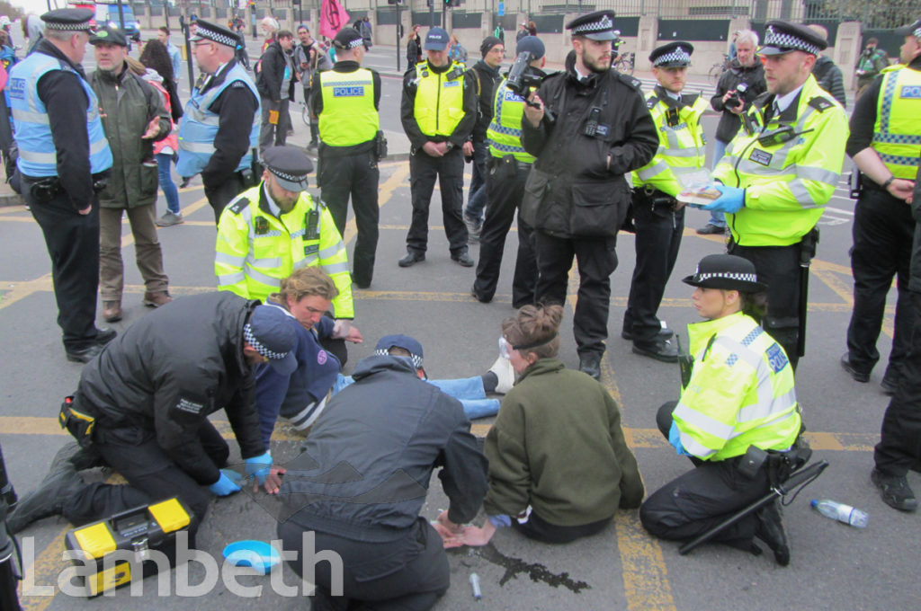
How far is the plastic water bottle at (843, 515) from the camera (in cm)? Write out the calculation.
Opposite edges: (810, 502), (868, 522)
Actual span ~ 29.8 cm
Span in pixels = sqrt((868 - 810)**2 + (522 - 502)**2) = 61 px
Focal length ~ 710 px
Depth = focal length * actual span / span in pixels = 710 * 29.8 / 61 = 346.9 cm
